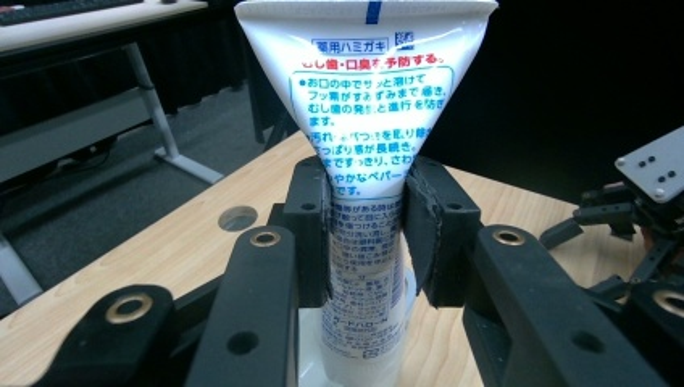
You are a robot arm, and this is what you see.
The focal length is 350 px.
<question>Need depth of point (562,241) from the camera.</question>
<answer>37.3 centimeters</answer>
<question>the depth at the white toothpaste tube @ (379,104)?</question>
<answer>9.4 centimeters</answer>
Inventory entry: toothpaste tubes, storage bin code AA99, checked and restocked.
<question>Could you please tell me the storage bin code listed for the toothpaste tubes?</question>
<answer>The storage bin code listed for the toothpaste tubes is AA99.</answer>
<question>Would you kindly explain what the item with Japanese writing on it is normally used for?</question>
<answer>It holds toothpaste, which is used for cleaning teeth.</answer>
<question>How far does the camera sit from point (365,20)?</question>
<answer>8.7 centimeters</answer>
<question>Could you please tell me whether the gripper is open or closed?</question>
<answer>Closed around a tube</answer>
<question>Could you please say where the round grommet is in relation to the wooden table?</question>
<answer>The round grommet is set into the top of the wooden table.</answer>
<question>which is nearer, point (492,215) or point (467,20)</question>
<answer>point (467,20)</answer>
